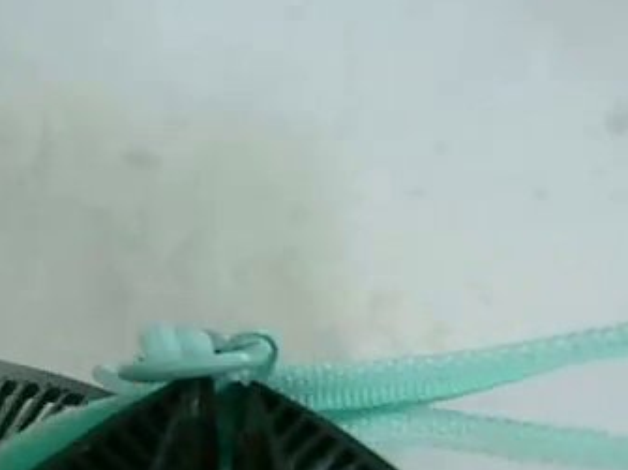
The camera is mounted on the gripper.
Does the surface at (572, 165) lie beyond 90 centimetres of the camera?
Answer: nope
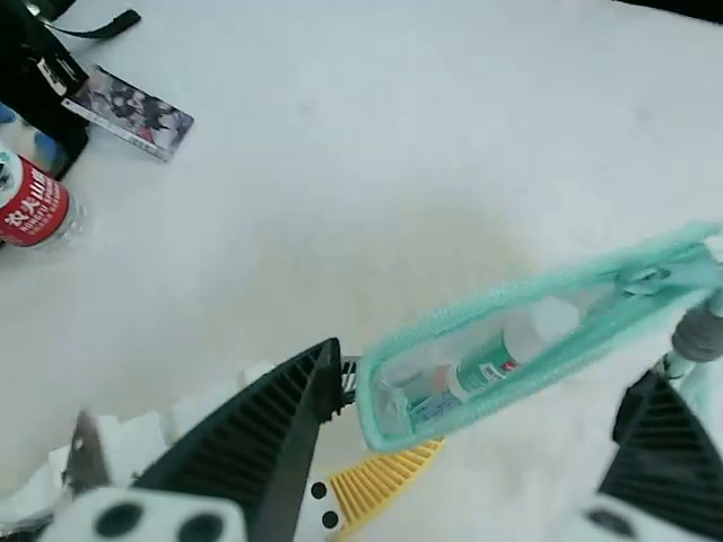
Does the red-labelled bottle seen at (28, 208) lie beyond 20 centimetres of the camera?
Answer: yep
